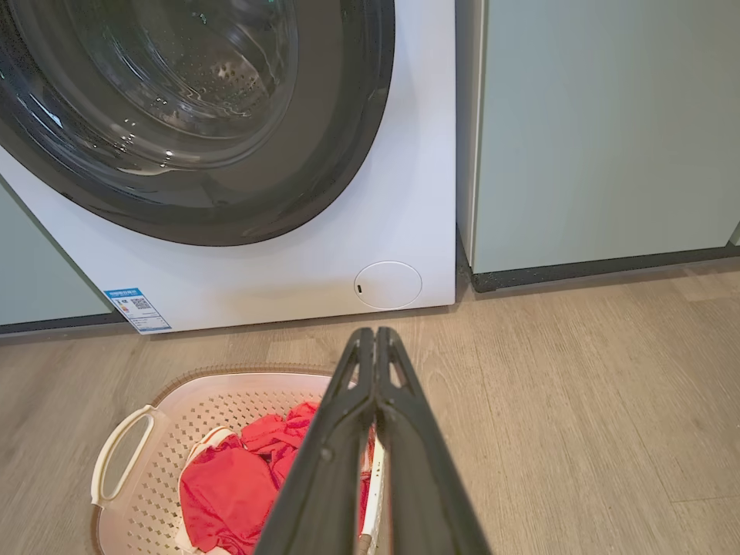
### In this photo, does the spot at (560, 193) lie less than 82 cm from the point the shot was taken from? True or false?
true

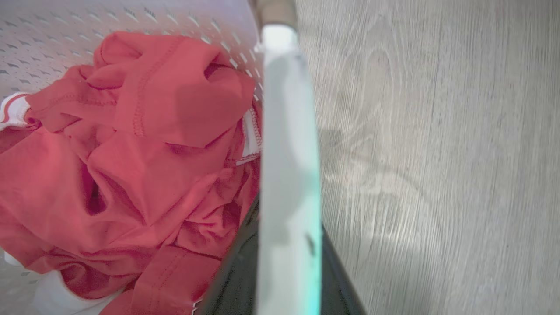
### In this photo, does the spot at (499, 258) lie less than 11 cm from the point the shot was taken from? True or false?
false

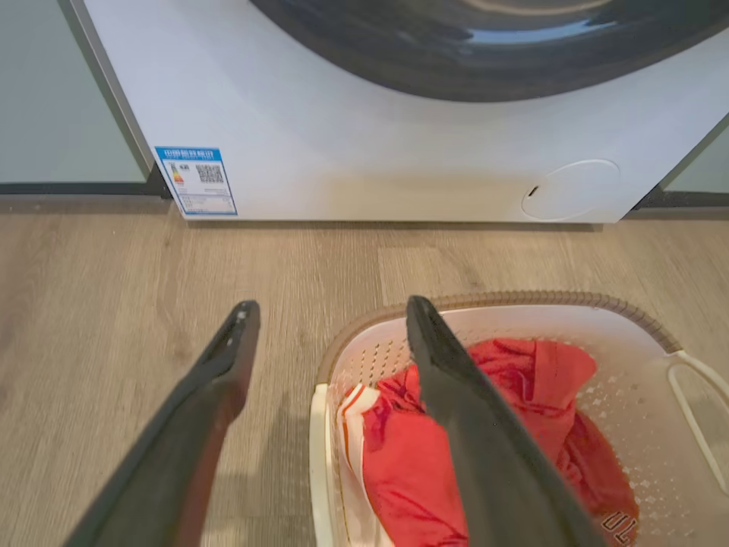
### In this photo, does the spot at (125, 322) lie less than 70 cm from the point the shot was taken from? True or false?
true

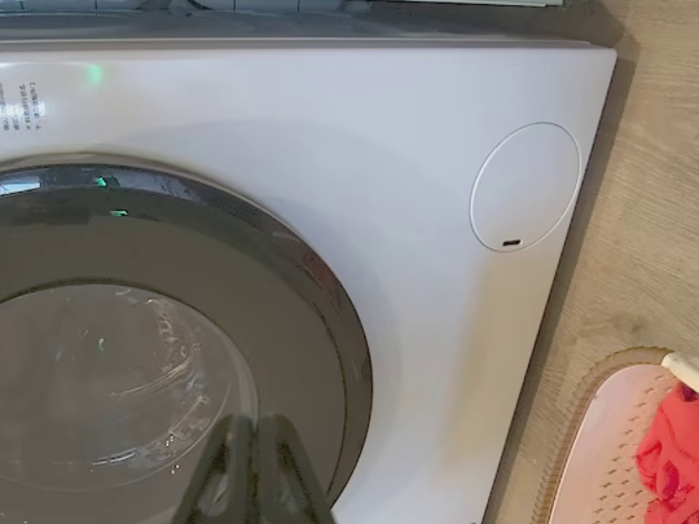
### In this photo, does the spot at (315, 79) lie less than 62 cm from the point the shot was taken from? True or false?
true

